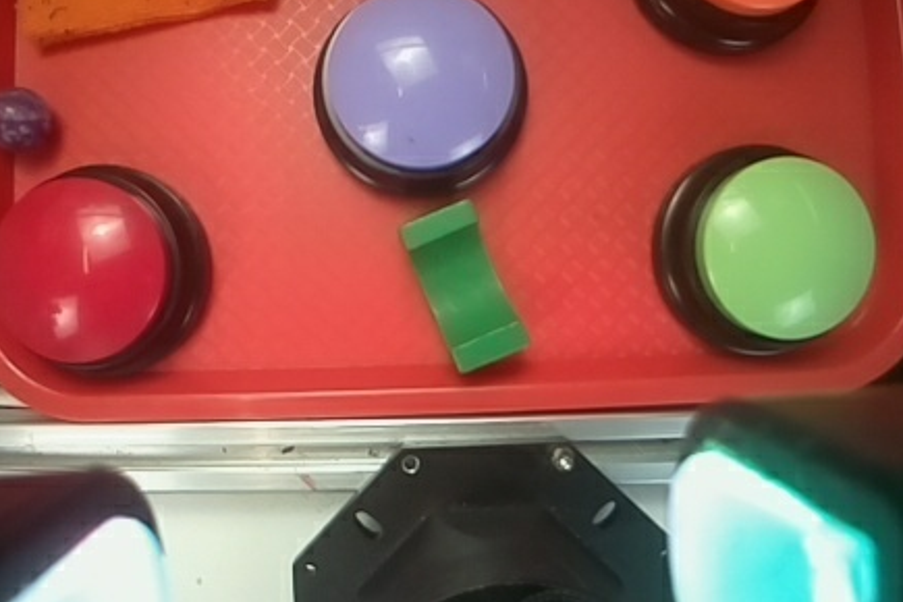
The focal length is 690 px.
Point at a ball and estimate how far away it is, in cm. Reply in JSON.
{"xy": [19, 121], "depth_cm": 26.8}
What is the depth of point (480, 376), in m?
0.28
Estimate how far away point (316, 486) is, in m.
0.29
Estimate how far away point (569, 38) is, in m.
0.29
